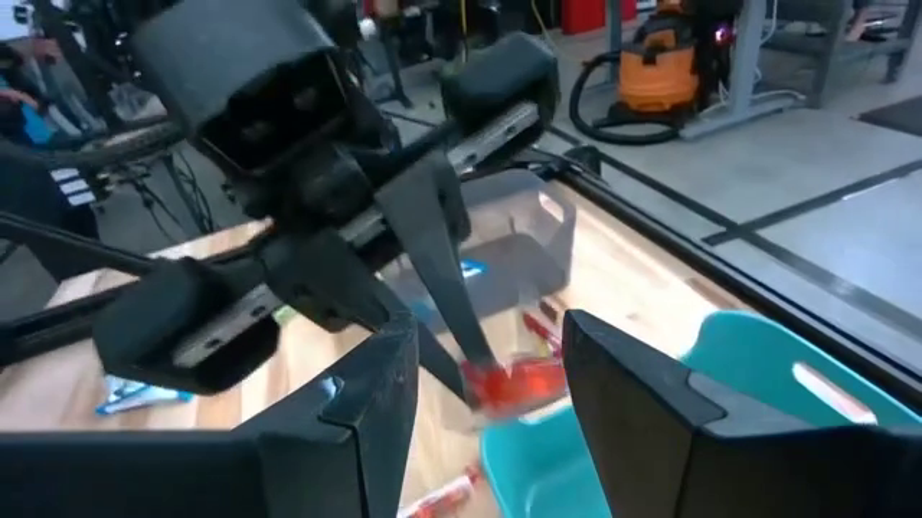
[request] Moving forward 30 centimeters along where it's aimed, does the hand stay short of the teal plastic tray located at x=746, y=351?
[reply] no
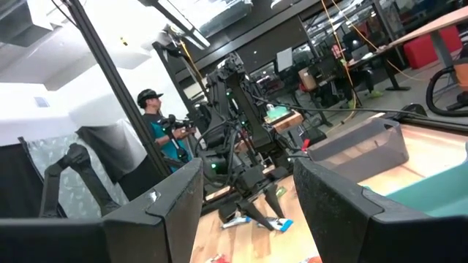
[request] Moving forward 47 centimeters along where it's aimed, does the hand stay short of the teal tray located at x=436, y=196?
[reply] no
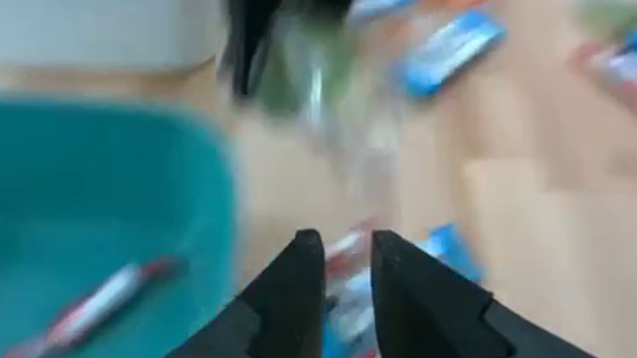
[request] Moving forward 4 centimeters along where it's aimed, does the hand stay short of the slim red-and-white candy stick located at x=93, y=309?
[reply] yes
